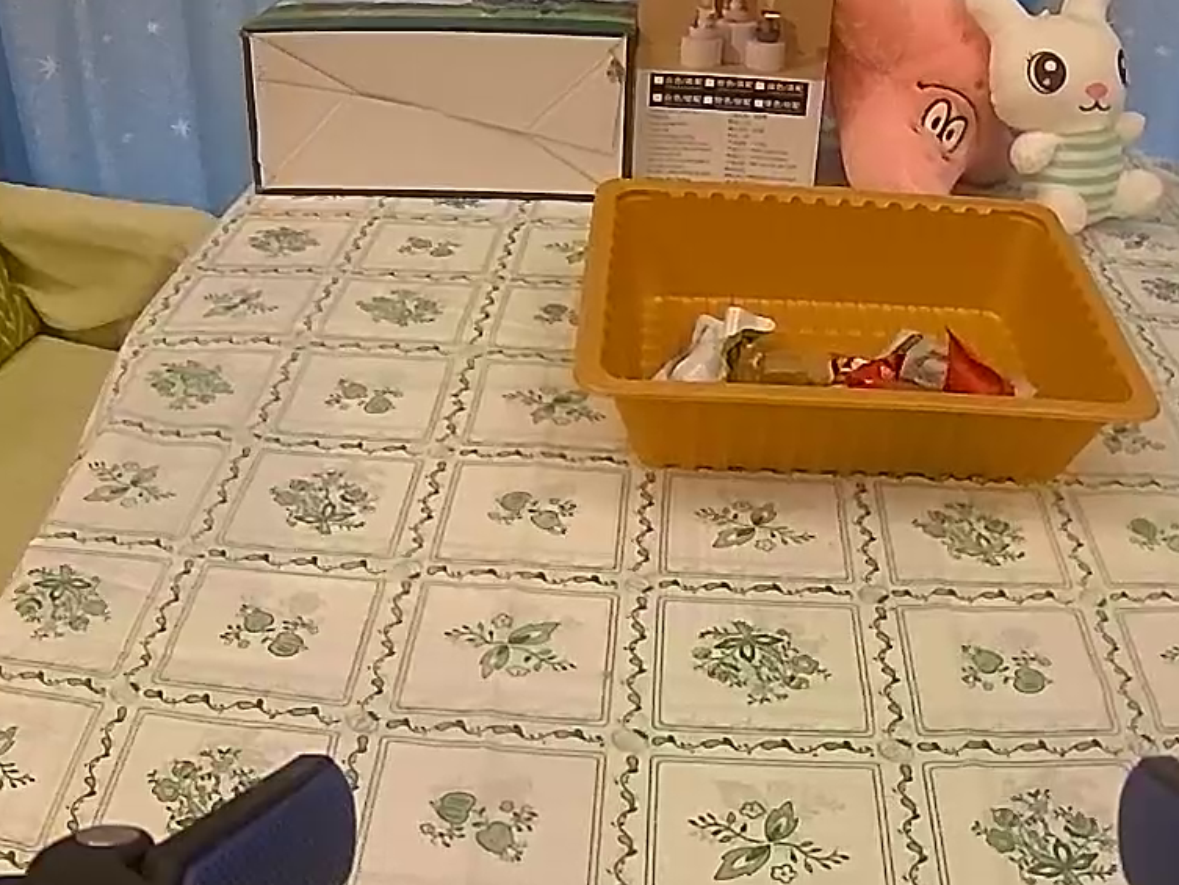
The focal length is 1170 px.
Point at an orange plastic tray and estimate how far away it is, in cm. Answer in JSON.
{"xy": [1099, 309], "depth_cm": 59.7}
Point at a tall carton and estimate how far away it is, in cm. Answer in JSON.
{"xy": [735, 58], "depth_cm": 77.3}
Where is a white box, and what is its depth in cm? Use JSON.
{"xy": [434, 96], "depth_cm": 75.8}
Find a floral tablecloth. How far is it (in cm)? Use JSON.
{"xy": [752, 652], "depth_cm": 47.5}
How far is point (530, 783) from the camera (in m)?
0.41
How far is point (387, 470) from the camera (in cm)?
54.7
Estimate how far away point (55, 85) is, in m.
1.23
